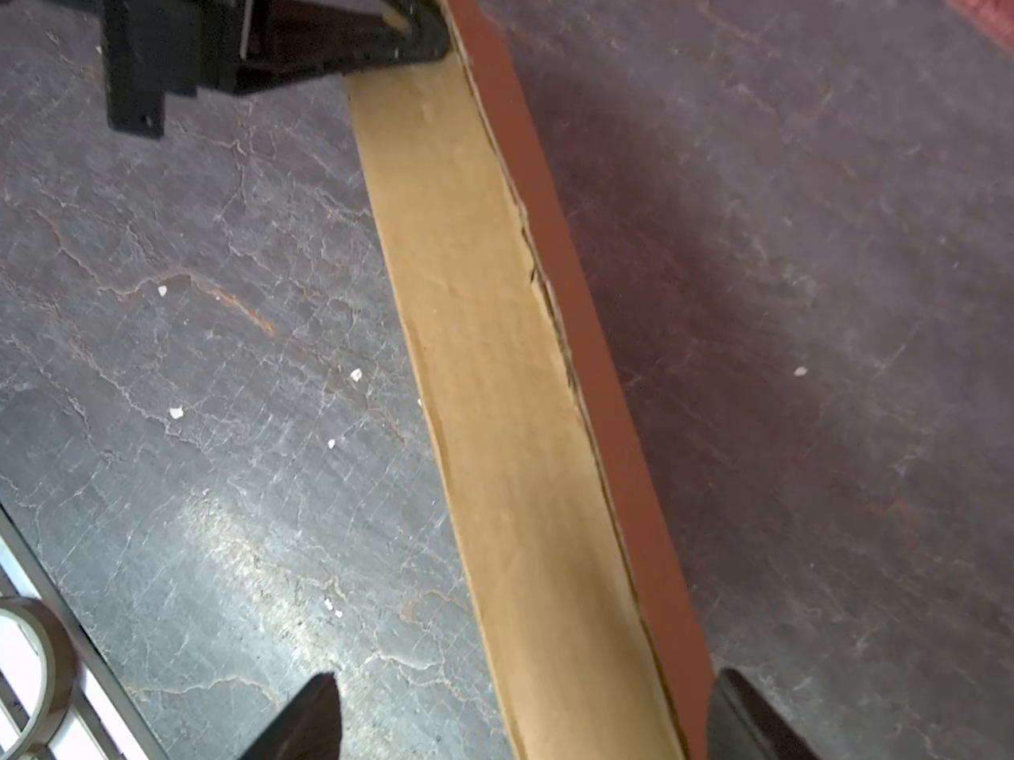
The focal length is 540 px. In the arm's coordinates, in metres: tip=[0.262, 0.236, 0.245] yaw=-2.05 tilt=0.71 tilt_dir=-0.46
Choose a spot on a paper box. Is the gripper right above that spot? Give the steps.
Paper box: at (488, 399)
Going straight down, the gripper lands at: (513, 633)
Gap right in the picture ≈ -0.008 m
Gap up in the picture ≈ 0.070 m
Picture right, in the arm's axes = (cos(yaw), sin(yaw)) = (cos(-2.05), sin(-2.05)) = (-0.461, -0.887)
Picture up, in the arm's axes = (-sin(yaw), cos(yaw)) = (0.887, -0.461)
Move = gap right × picture right + gap up × picture up = -0.008 × (-0.461, -0.887) + 0.070 × (0.887, -0.461) = (0.066, -0.025) m
New position = tip + move = (0.262, 0.236) + (0.066, -0.025) = (0.328, 0.211) m
Distance to move = √(0.066² + (-0.025)²) = 0.071 m
Lined up (within 0.02 m)? 0.071 ≥ 0.02, so no
